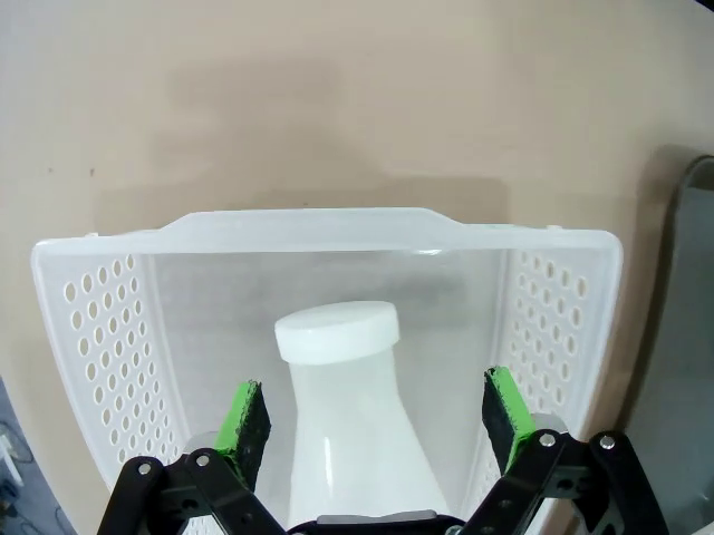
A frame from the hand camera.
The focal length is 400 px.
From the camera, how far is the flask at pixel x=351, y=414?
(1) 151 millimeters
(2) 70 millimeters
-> 1
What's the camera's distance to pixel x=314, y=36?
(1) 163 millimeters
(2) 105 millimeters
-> 1
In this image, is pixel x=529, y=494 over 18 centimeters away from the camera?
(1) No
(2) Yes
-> 1
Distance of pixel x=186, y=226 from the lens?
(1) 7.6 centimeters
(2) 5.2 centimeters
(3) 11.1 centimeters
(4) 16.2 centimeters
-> 3
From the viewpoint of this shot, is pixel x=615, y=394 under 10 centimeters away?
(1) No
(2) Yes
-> 1
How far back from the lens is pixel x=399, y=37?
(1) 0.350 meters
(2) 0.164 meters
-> 2
